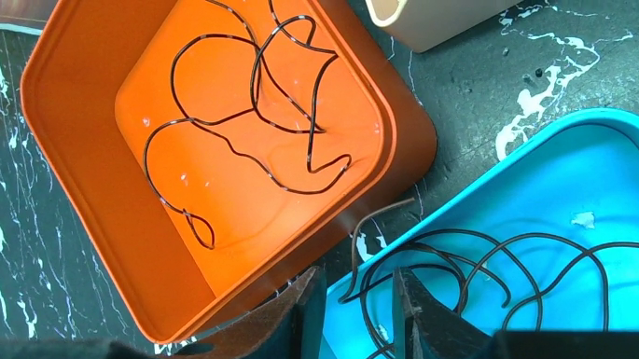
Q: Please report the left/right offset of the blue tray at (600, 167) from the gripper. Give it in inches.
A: Right: 4.0 inches
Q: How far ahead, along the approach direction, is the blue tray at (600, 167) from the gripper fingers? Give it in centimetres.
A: 4.3 centimetres
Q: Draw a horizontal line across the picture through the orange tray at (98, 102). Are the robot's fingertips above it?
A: No
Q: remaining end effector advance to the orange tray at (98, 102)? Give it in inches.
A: 6.4 inches
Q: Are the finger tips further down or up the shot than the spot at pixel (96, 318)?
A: Up
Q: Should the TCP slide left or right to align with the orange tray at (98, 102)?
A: Left
